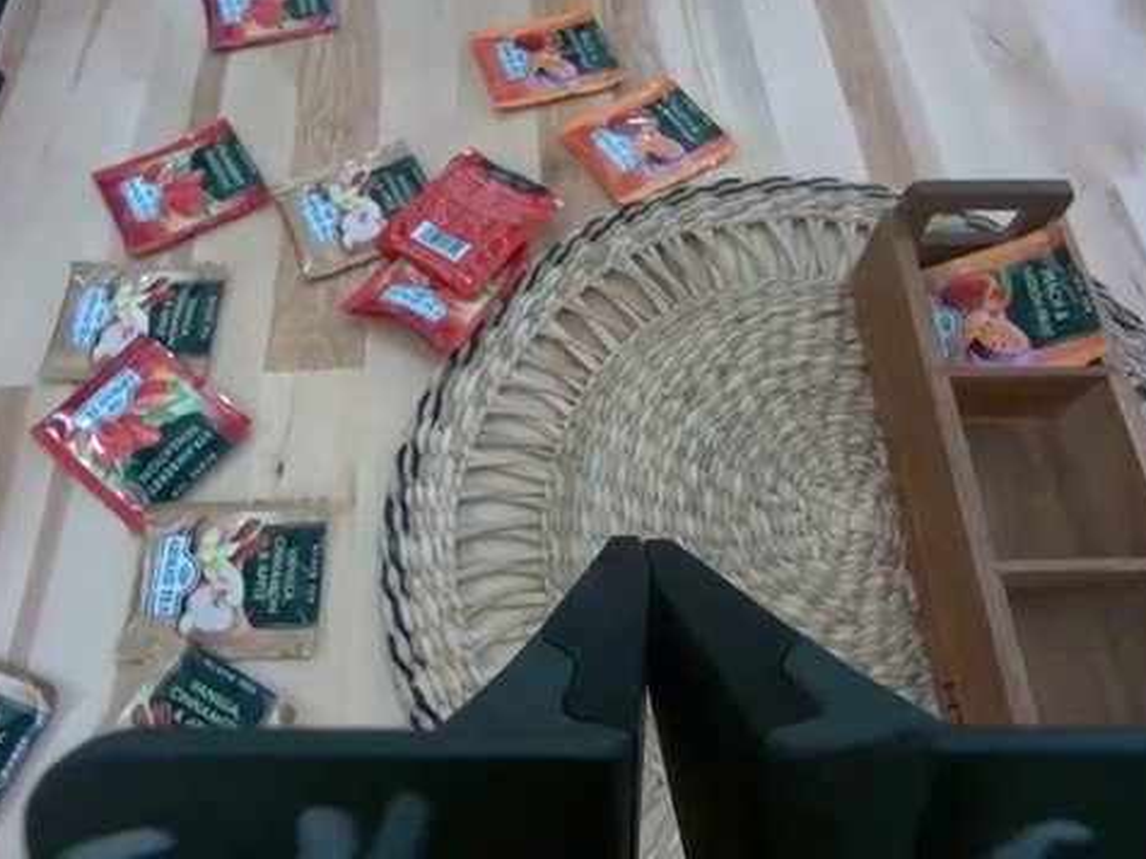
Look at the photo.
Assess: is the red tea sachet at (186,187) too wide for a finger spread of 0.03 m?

Yep

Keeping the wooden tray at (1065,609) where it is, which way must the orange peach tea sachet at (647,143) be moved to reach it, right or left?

Right

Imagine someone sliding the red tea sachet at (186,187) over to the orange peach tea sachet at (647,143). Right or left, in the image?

Right

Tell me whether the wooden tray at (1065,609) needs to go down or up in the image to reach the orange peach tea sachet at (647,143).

Up

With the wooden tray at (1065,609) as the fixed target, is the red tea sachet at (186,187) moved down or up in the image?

Down

